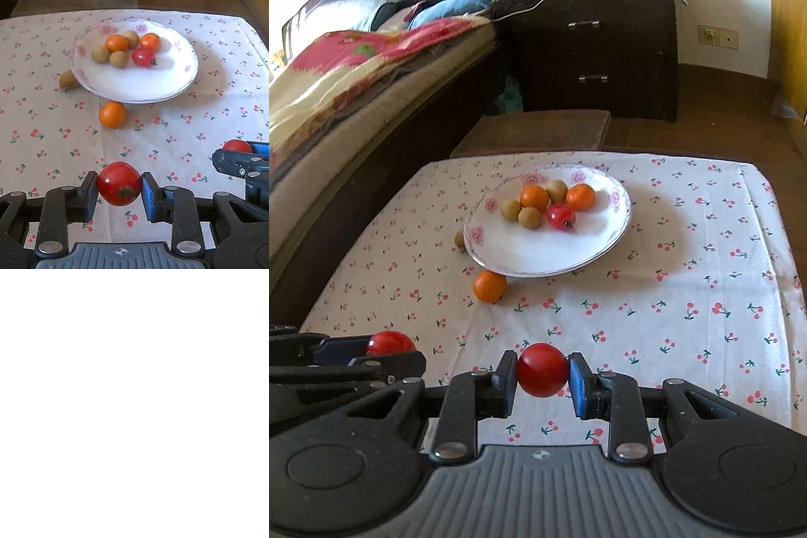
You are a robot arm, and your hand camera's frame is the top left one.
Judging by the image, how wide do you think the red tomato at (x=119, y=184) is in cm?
Something like 2.8 centimetres.

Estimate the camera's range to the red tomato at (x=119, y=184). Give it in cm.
Its depth is about 13.6 centimetres.

